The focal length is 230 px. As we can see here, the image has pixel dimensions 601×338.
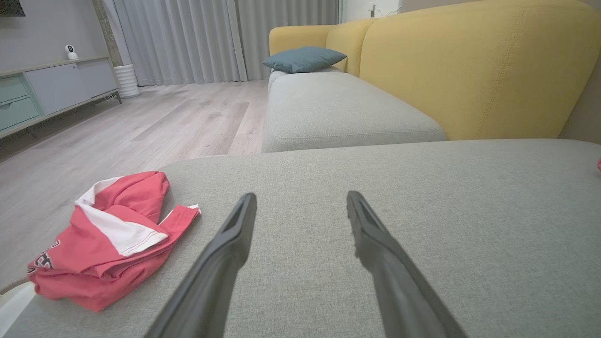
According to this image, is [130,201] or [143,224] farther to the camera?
[130,201]

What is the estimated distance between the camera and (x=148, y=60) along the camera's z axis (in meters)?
3.300

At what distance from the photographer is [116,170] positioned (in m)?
1.203

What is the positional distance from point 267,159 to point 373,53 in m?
1.200

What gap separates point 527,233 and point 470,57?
0.586 metres

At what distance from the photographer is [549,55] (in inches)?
20.37

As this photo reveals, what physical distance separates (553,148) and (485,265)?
1.465 ft

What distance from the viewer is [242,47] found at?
3.329 m

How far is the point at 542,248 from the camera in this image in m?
0.238

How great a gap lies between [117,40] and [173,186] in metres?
3.900

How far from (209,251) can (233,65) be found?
12.796 ft

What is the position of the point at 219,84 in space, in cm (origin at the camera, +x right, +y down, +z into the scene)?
(-119.0, -137.9, 332.5)

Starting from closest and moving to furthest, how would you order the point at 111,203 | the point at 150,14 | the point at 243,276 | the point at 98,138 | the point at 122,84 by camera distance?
the point at 243,276 → the point at 111,203 → the point at 98,138 → the point at 122,84 → the point at 150,14

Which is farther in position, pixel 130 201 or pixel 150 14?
pixel 150 14

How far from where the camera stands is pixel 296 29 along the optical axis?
257.0 centimetres

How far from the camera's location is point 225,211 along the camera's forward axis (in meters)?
0.315

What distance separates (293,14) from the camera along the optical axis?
3.184 meters

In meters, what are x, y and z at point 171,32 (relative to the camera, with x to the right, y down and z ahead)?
(-1.827, -2.072, 3.151)

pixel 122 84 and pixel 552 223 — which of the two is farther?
pixel 122 84

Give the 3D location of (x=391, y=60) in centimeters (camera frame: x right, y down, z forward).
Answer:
(44.0, -57.2, 109.3)

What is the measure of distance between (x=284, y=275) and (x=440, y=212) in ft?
0.687

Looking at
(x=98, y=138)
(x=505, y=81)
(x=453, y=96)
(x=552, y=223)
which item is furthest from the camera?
(x=98, y=138)

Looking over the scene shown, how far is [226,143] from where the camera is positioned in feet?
4.840
